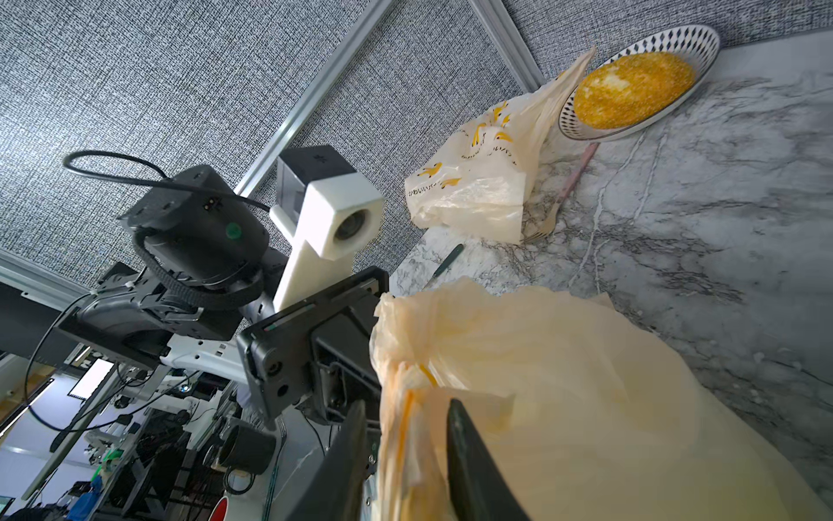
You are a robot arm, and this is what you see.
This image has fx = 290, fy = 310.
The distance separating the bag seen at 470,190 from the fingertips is 44.0 centimeters.
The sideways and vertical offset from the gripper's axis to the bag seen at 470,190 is 10.5 centimeters right and 4.4 centimeters down.
